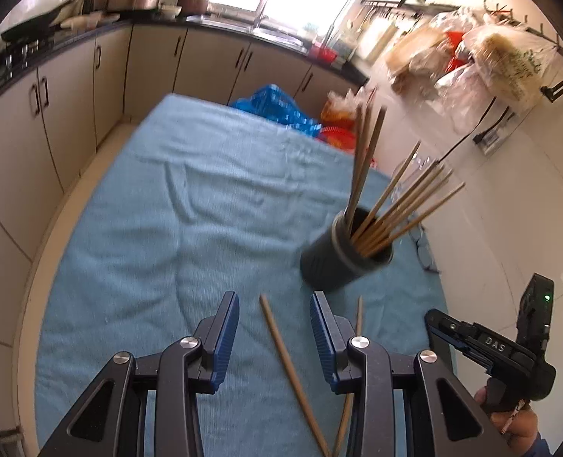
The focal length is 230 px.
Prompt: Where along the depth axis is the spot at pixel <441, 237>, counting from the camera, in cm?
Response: 61.2

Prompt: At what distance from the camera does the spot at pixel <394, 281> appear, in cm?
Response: 38.7

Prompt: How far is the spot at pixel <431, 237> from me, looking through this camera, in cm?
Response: 65.1

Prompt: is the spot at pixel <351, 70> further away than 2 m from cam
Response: No.

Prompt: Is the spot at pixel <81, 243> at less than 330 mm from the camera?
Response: Yes.

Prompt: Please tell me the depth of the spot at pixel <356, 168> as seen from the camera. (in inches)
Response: 8.0

